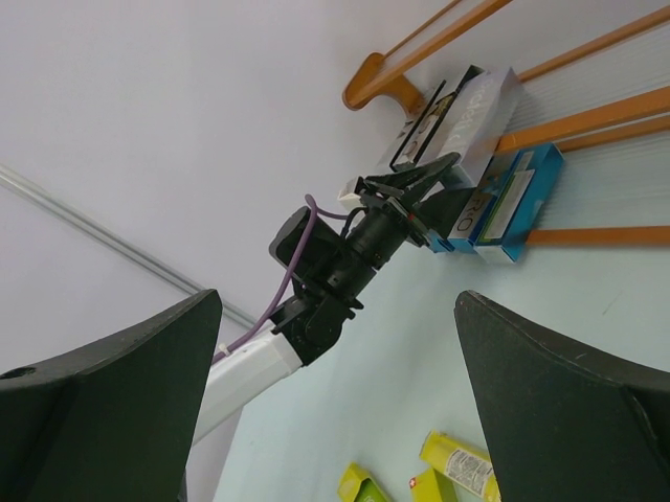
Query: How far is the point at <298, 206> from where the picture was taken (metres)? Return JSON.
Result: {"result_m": 0.879}
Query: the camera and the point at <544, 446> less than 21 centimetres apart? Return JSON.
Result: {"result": true}
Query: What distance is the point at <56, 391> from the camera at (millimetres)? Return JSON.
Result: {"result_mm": 65}
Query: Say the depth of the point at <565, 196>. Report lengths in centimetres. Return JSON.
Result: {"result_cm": 56.0}
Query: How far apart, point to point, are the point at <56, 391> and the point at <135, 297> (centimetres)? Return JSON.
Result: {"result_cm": 105.6}
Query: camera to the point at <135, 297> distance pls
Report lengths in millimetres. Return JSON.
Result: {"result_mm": 1011}
